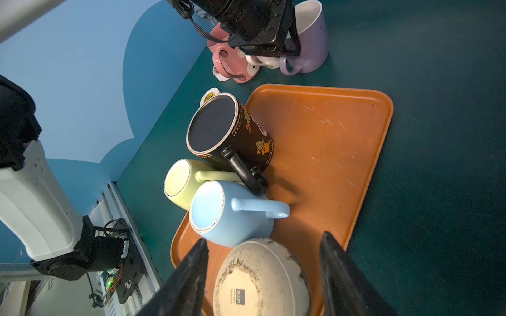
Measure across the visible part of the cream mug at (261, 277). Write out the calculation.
True size: about 9.4 cm
Endpoints: (217, 277), (305, 277)
Size in pixels = 305 - 217 = 88 px
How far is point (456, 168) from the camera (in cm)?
19.5
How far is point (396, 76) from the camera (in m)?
0.27
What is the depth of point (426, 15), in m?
0.29
